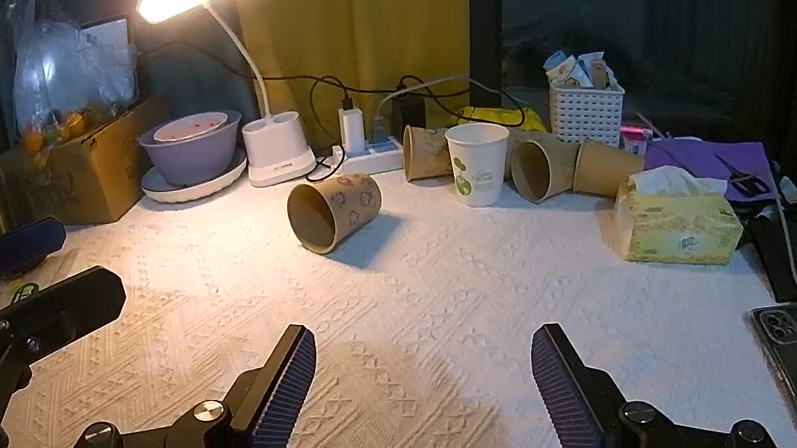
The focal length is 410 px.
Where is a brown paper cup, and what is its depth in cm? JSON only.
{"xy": [330, 209], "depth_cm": 37.1}
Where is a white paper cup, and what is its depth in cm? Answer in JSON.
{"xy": [478, 145], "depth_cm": 42.4}
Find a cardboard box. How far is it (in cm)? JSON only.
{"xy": [87, 181], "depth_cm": 42.0}
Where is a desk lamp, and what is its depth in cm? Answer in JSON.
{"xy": [275, 139], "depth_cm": 56.5}
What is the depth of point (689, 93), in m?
0.717
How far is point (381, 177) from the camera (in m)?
0.553
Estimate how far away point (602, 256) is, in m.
0.367
